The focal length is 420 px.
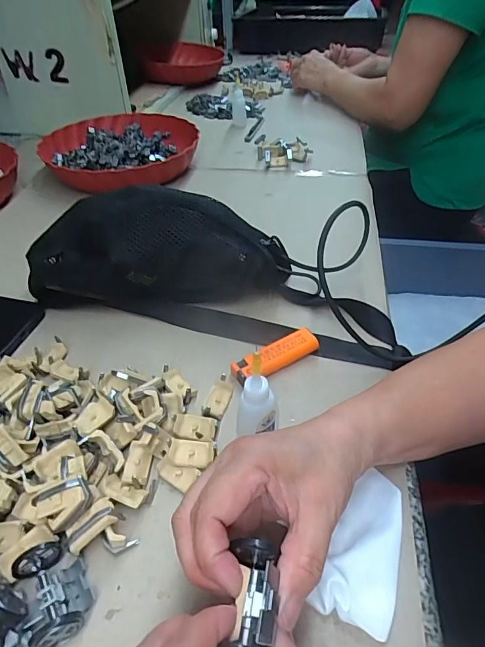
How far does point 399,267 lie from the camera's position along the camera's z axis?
79.5 cm

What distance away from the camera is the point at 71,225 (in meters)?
0.402

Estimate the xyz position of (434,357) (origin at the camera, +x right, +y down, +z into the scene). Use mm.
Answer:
(145, 26, 316)

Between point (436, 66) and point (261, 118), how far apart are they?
13.05 inches

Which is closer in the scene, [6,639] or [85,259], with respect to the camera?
[6,639]

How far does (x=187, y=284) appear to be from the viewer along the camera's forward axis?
40.1cm

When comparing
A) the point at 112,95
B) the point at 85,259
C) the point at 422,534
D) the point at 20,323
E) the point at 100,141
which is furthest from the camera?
the point at 112,95

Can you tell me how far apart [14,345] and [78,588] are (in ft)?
0.768

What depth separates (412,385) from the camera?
0.290m

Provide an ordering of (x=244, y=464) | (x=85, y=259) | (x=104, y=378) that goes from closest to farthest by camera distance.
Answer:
(x=244, y=464) → (x=104, y=378) → (x=85, y=259)

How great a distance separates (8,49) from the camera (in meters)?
0.731

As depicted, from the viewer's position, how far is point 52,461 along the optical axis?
0.968ft

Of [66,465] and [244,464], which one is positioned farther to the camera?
[66,465]

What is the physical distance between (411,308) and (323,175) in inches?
13.12

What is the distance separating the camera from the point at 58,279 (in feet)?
1.316

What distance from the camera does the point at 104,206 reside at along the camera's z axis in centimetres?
39.2

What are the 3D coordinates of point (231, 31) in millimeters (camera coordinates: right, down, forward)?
(-33, -897, 1281)

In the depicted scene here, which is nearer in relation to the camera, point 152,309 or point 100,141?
point 152,309

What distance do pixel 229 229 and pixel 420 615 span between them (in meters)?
0.326

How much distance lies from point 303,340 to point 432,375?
11.4cm

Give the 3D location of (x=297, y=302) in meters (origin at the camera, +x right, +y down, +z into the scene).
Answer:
(0.056, -0.021, 0.425)

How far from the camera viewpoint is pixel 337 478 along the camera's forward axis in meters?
0.224

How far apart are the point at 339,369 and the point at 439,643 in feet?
0.636
